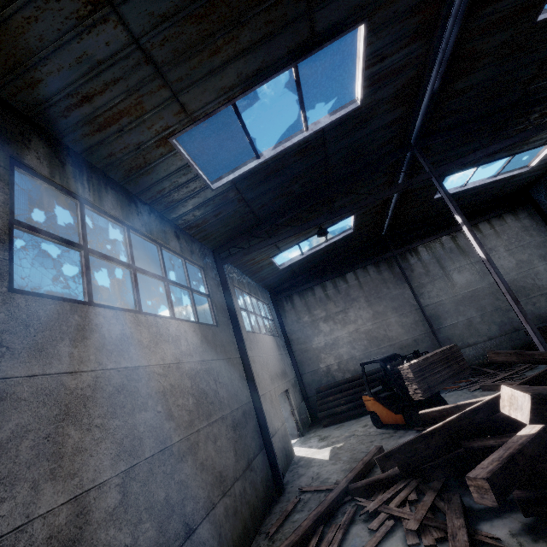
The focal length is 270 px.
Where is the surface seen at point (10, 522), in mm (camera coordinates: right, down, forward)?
(-2335, 2213, 2430)

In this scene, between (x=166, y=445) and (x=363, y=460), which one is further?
(x=363, y=460)

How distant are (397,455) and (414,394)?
3.72 m

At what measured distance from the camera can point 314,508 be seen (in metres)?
6.30

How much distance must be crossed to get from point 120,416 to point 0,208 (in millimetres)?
3128

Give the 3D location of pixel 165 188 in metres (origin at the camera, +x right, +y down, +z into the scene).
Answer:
(-2.68, -2.11, 6.78)

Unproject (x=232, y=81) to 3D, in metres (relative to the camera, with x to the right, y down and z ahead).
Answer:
(-0.79, -3.63, 5.18)

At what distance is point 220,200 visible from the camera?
8.01 meters

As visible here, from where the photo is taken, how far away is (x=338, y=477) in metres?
7.41

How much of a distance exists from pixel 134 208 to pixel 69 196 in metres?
1.70

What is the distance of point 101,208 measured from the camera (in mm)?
5273

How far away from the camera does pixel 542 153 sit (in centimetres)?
1212

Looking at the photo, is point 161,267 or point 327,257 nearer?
point 161,267

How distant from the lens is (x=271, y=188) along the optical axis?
850 cm

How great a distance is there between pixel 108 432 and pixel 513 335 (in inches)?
705

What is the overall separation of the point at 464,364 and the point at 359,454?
14.9 feet

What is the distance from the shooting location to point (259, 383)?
9.74 meters

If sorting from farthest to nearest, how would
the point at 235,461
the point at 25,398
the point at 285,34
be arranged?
the point at 235,461 > the point at 285,34 > the point at 25,398

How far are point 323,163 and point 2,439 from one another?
875 centimetres

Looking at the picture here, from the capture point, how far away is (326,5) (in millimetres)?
4715

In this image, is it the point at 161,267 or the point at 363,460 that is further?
the point at 363,460

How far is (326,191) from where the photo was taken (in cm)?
977

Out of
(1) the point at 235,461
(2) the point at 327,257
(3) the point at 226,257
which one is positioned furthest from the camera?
(2) the point at 327,257
